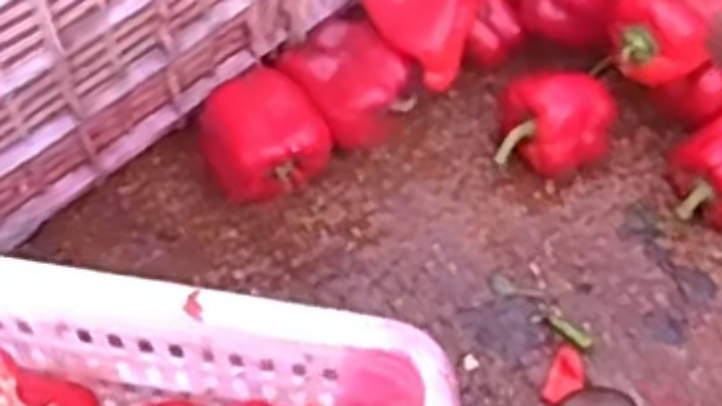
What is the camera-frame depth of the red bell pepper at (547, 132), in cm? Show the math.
Opposite edges: (498, 117), (617, 117)
True size across the view ≈ 9.4 cm
Size in the image = 617 - 498 = 119 px
Focal length ≈ 1220 px
Distance from the camera = focal length × true size / size in the image = 1220 × 9.4 / 119 = 96.4 cm
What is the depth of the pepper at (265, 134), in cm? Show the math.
Opposite edges: (227, 81), (290, 191)
True size across the view ≈ 9.9 cm
Size in the image = √((290 - 227)² + (191 - 81)²) = 127 px
Distance from the camera = focal length × true size / size in the image = 1220 × 9.9 / 127 = 95.1 cm
